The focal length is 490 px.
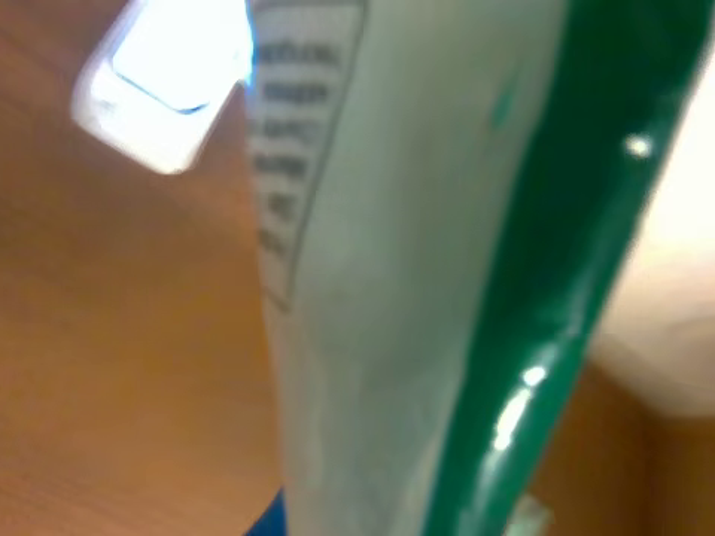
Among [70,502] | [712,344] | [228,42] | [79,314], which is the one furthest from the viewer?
[712,344]

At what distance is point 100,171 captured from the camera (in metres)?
0.405

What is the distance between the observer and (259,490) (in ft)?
1.314

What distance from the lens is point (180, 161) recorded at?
0.406 m

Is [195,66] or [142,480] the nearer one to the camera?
[142,480]

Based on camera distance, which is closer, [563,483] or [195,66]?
[195,66]

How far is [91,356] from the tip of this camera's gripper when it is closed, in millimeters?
339

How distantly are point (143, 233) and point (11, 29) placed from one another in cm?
20.1

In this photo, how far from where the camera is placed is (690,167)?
39.1 cm

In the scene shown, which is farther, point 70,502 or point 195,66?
point 195,66

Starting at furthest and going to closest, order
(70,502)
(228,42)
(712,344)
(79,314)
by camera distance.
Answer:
(712,344), (228,42), (79,314), (70,502)

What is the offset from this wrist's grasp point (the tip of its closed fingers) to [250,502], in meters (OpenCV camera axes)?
(-0.087, 0.157, 0.300)

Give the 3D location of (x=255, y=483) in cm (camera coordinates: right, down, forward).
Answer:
(-8.4, 17.9, 40.0)

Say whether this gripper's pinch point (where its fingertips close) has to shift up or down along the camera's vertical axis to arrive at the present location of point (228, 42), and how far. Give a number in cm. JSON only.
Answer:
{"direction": "up", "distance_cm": 22.2}

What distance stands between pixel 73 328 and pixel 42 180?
121 millimetres

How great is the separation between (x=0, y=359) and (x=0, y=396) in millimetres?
26

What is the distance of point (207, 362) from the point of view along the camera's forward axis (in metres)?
0.408

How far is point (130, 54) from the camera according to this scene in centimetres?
37.2

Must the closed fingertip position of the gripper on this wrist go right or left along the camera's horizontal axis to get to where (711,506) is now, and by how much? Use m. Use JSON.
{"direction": "right", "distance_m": 0.467}

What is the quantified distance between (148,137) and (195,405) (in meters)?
0.220

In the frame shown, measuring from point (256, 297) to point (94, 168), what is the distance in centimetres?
17.4

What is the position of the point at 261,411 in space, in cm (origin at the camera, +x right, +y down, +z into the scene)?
(-8.3, 12.5, 41.9)

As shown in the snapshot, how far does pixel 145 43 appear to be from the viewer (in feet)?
1.236

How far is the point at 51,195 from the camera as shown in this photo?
0.382 m

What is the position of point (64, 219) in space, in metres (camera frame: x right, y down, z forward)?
(-0.232, -0.038, 0.382)

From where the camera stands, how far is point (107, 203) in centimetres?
40.2

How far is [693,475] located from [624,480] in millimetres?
114
